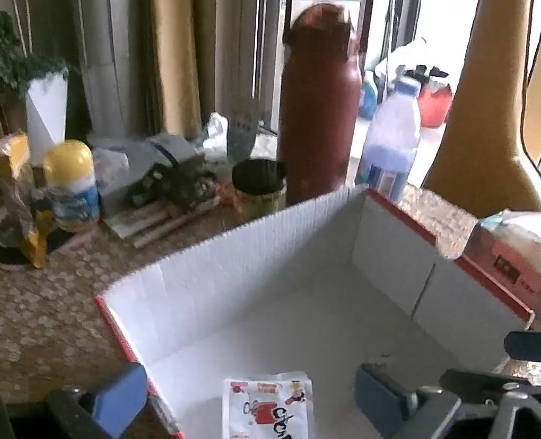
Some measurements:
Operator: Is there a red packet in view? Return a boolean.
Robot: true
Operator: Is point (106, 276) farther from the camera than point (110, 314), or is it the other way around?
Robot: point (106, 276)
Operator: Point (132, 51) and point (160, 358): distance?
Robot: 1437 mm
